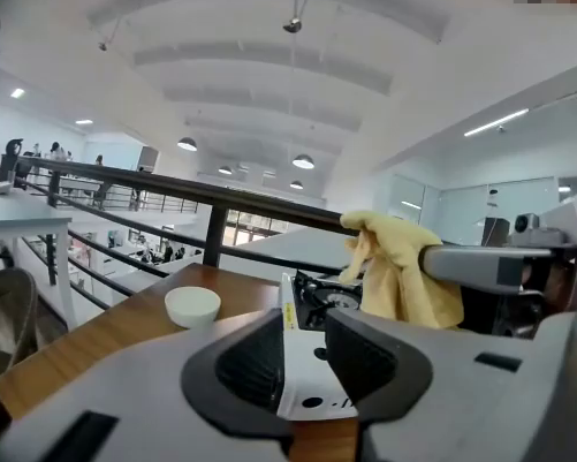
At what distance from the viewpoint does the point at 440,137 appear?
53.05 inches

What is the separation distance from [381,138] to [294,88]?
1.98m

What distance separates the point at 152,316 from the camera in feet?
0.86

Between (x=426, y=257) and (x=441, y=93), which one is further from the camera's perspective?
(x=441, y=93)

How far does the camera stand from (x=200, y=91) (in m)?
3.19

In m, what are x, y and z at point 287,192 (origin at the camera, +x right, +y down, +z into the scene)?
(-0.053, -1.395, 6.295)

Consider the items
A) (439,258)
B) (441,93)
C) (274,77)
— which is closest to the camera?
(439,258)

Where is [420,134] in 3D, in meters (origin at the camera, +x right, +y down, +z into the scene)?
(1.555, -1.157, 1.567)

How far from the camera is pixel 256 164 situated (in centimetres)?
606.4

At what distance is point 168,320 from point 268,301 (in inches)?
9.68

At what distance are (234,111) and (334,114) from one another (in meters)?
2.45

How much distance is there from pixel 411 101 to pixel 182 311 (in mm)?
3059

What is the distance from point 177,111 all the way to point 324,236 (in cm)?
494.8

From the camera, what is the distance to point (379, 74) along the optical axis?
6.786ft

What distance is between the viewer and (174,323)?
26.5cm

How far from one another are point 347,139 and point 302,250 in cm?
356.2

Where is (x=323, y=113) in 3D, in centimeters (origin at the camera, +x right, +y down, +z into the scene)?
(74.7, -268.0, 344.8)

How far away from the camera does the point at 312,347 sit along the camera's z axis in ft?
0.63

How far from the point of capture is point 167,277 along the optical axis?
42.3cm

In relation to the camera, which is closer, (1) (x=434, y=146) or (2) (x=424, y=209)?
(1) (x=434, y=146)

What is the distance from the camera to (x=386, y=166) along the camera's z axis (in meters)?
2.64

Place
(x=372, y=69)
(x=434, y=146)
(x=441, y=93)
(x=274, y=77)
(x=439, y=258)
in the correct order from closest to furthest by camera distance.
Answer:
(x=439, y=258) < (x=441, y=93) < (x=434, y=146) < (x=372, y=69) < (x=274, y=77)
